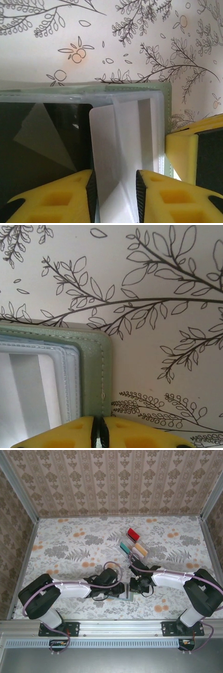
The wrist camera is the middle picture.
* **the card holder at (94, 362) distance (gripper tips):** 3.3cm
